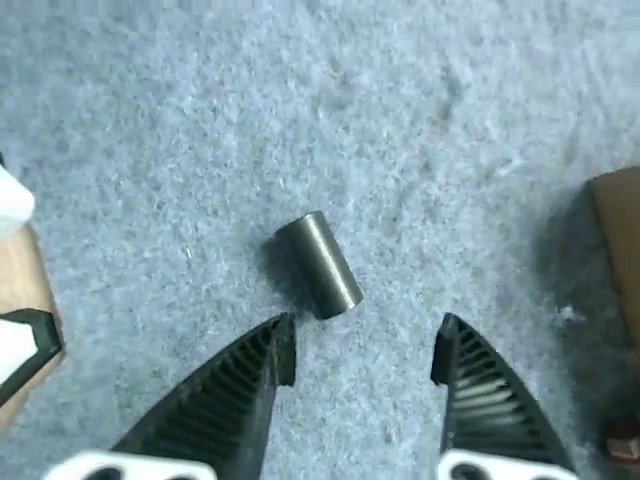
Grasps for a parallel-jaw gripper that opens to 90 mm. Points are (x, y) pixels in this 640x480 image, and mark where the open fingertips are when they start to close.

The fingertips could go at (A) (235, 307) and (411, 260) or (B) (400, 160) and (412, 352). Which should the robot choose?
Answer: A

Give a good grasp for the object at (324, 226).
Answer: [[268, 290], [368, 241]]

